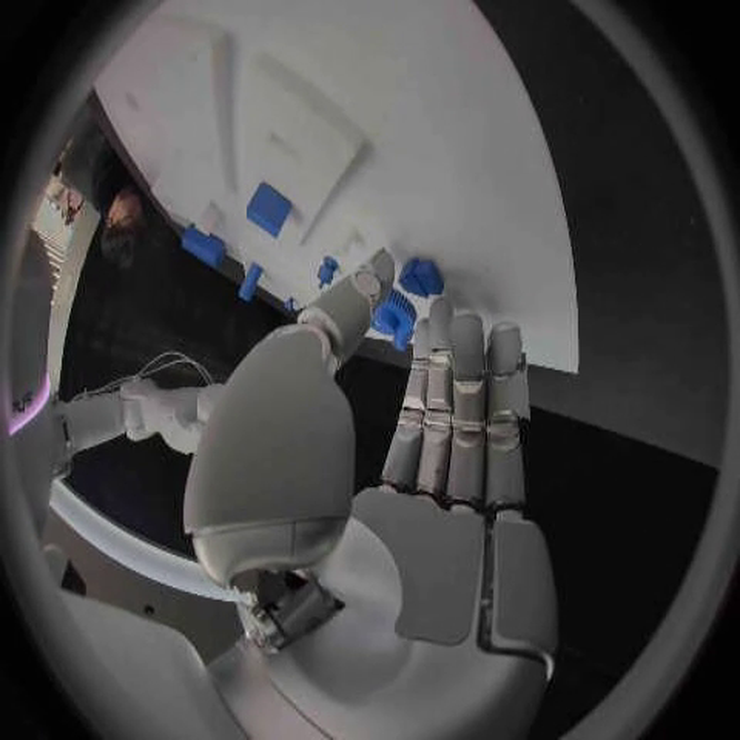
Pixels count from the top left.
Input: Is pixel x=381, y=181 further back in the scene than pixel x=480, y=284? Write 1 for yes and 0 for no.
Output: 0
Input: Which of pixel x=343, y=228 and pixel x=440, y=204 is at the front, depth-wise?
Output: pixel x=440, y=204
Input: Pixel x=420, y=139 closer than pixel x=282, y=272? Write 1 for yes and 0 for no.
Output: 1
